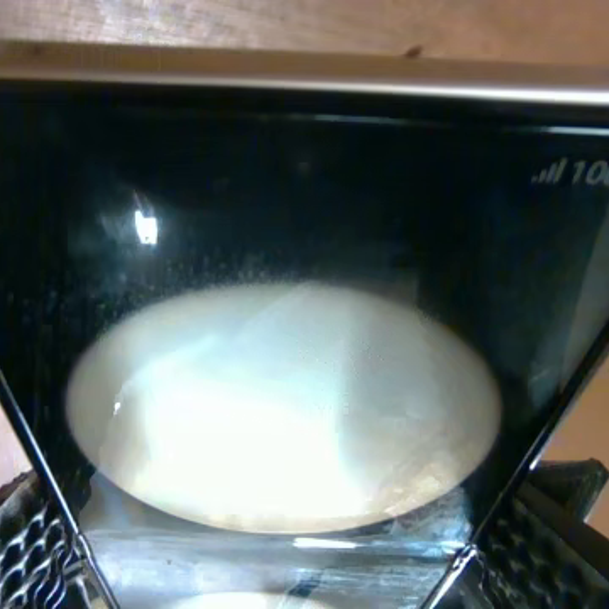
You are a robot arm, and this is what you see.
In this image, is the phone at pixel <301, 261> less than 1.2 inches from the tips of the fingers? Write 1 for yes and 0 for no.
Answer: 0
